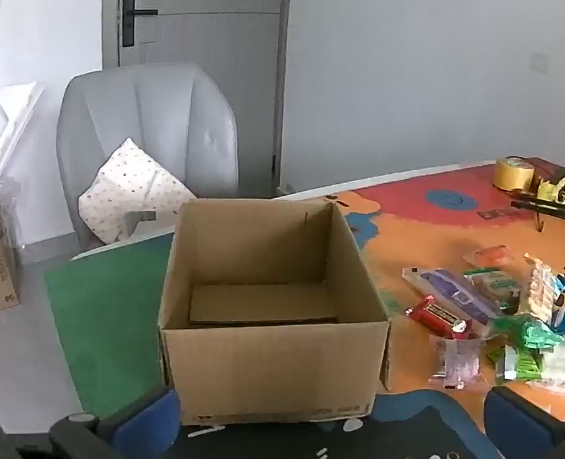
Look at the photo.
I need to know: is the surface at <384, 319> over 20 cm from the camera?

yep

Between the surface at <426, 205> and the surface at <60, 193>, what's closest to the camera? Answer in a sentence.

It looks like the surface at <426, 205> is nearer.

Compute the depth of the surface at <297, 396> in camera coordinates. No need to be exact. Tell me briefly.

Roughly 32 cm from the viewpoint.

What is the depth value of the surface at <172, 129>? No need to be exact. Tell me briefly.

120 cm.

Depth to the surface at <437, 268>, please. No need to be exact. Answer in a sentence.

It's roughly 57 cm from the lens.

